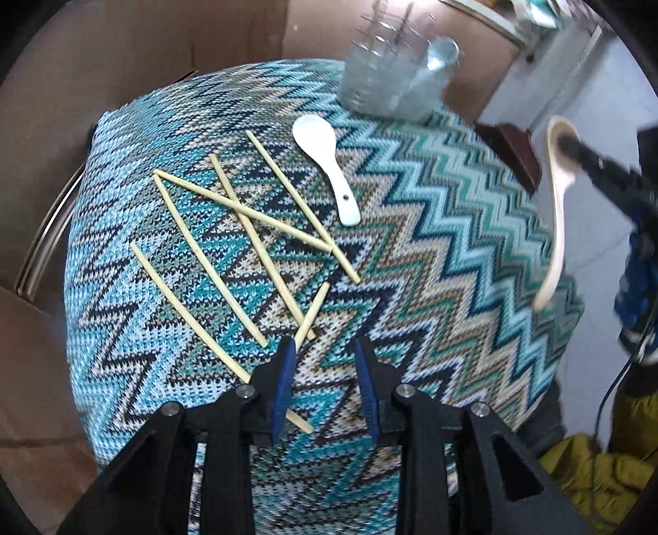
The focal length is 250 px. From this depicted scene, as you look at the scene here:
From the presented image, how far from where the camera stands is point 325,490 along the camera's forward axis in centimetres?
11.9

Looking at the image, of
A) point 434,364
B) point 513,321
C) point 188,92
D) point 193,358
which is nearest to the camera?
point 193,358

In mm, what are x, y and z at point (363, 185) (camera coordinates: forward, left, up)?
(222, -35, 85)

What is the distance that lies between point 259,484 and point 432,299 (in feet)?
0.602

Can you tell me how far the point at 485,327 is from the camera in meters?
0.185

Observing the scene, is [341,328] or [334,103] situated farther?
[334,103]

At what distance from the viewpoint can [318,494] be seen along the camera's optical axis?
117 mm

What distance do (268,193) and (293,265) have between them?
0.229 ft

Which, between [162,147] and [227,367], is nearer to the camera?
[227,367]

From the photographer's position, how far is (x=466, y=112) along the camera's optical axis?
81.1cm

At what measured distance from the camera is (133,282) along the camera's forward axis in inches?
5.94

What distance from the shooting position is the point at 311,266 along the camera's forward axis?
0.180 metres

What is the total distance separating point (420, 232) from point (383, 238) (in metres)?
0.039

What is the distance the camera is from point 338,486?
121 millimetres

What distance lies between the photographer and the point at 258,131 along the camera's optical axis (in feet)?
0.760

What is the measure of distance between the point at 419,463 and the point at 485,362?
0.549 ft

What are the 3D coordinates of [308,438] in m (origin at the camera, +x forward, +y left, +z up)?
(0.134, 0.011, -0.100)
